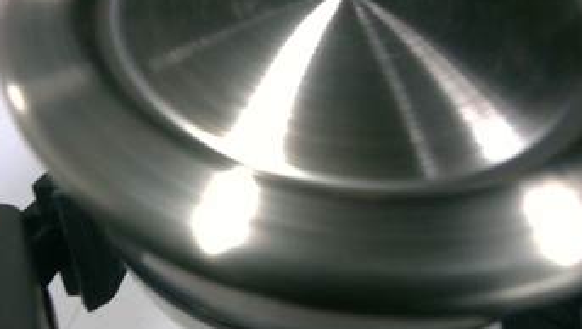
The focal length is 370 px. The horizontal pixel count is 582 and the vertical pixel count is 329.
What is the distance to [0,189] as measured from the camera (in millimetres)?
193

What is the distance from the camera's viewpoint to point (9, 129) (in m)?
0.212

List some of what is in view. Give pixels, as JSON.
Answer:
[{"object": "lid", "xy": [343, 117]}]

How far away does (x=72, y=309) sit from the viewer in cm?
16.8

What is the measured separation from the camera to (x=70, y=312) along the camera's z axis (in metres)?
0.167

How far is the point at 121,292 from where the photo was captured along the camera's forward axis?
175 millimetres

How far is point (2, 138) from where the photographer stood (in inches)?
8.22
